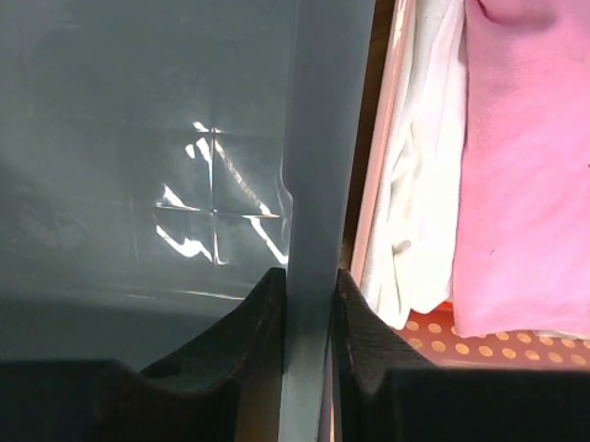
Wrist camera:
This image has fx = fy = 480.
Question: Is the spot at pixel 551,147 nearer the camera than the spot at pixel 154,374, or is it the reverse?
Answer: spot at pixel 154,374

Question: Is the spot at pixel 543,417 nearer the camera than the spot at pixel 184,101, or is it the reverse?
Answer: spot at pixel 543,417

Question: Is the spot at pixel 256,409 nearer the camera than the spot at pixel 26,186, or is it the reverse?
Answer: spot at pixel 256,409

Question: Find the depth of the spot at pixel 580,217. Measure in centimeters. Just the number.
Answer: 20.6

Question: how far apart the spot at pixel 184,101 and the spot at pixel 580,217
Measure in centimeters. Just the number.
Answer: 20.6

